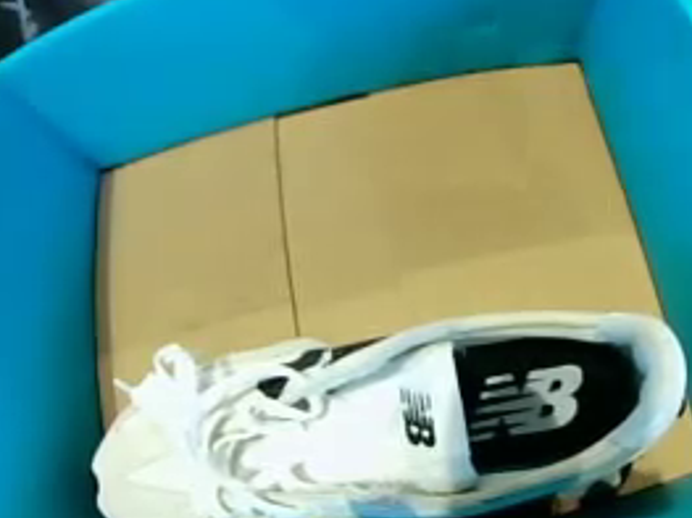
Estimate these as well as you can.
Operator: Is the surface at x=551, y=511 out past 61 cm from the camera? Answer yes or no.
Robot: No.
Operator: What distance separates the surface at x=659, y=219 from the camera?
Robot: ~26.7 cm.
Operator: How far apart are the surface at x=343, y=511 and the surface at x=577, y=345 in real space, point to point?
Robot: ~12.8 cm.
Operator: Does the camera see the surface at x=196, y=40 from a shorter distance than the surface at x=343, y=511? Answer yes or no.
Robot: No.
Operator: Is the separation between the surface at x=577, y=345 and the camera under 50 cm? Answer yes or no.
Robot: Yes.
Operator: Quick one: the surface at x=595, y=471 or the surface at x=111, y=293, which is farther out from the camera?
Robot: The surface at x=111, y=293.
